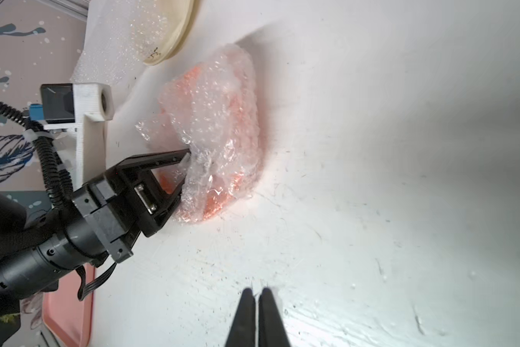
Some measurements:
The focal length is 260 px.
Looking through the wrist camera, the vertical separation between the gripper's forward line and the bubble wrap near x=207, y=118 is 1.6 cm up.
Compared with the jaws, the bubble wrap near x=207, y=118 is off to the left.
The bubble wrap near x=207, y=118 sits 21.7 cm from the camera.
